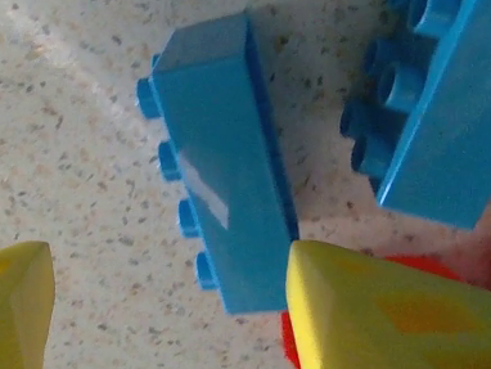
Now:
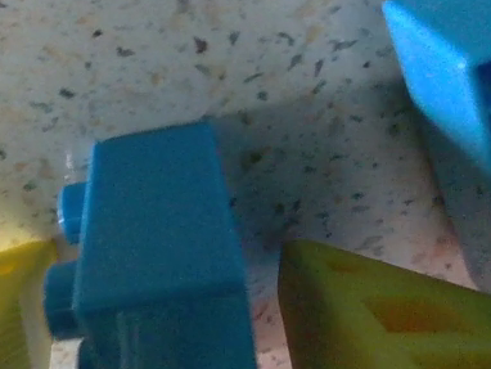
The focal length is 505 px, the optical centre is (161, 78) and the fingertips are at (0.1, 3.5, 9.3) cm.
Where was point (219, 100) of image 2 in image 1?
out of view
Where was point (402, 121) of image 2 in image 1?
[388, 8]
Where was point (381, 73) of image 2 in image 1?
out of view
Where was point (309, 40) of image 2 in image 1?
out of view
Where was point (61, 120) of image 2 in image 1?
[154, 15]
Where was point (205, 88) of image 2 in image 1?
out of view
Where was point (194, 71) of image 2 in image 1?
out of view
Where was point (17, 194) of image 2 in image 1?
[128, 71]
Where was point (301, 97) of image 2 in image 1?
out of view
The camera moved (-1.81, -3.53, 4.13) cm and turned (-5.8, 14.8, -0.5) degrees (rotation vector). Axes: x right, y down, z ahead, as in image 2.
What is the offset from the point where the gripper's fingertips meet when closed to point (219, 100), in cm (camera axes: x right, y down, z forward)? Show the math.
In image 1: out of view, so can't triangulate
Estimated depth ≈ 7.9 cm
Right of the camera = (x - centre x) × depth / focal length = (219 - 161) × 7.9 / 505 = 0.9 cm
Down from the camera = (y - centre y) × depth / focal length = (100 - 78) × 7.9 / 505 = 0.3 cm
Offset = (right, down, depth) - fingertips = (0.9, 0.3, 7.9) - (0.1, 3.5, 9.3) = (0.8, -3.2, -1.4) cm
If I closed now, would that point be between the fingertips? no
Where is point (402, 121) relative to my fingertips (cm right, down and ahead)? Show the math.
In image 1: (388, 8)
Lens distortion: small
Corrected for the turn = (388, 8) rotated by (5.8, -14.8, 0.5) degrees = (248, -36)
Shift in y = -36 - 121 = -157 px
Pixels from centre = -36 - 78 = -114 px
Depth = (focal length × move down - pixels from centre × move ahead) / shift = (505 × (-3.53) - (-114) × 4.13) / (-157) = (-1782.65 - (-470.82)) / (-157) = -1311.83 / (-157) = 8.4 cm
Right of the camera = (x - centre x) × depth / focal length = (402 - 161) × 8.4 / 505 = 4.0 cm
Down from the camera = (y - centre y) × depth / focal length = (121 - 78) × 8.4 / 505 = 0.7 cm
Offset = (right, down, depth) - fingertips = (4.0, 0.7, 8.4) - (0.1, 3.5, 9.3) = (3.9, -2.8, -0.9) cm
If I closed now, would that point be between the fingertips? no
